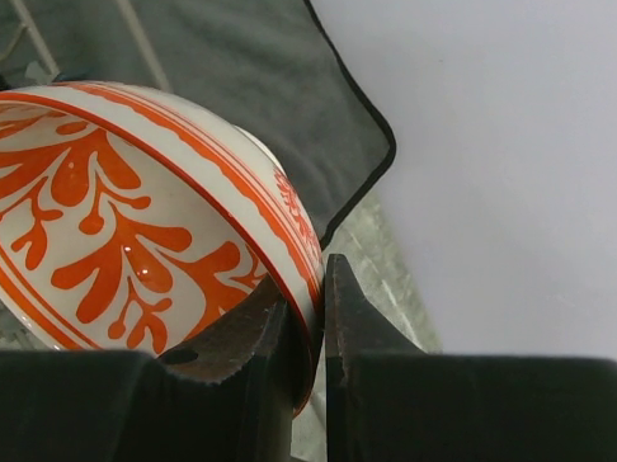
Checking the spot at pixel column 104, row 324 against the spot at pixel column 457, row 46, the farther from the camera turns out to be the spot at pixel column 457, row 46.
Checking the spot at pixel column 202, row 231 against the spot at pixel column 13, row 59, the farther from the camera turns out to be the spot at pixel column 13, row 59.
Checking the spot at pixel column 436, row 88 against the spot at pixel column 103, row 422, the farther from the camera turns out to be the spot at pixel column 436, row 88.
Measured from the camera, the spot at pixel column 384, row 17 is 44.1 cm away.
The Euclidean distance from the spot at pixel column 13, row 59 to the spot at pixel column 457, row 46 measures 32.8 cm.
